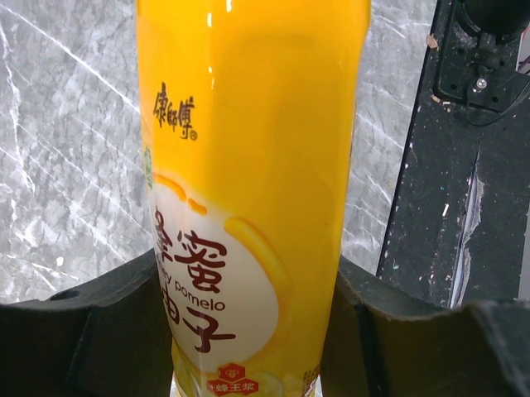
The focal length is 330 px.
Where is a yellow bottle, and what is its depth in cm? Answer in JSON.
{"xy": [247, 80], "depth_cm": 5.4}
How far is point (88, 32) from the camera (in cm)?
30.8
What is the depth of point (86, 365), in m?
0.063
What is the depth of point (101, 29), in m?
0.309
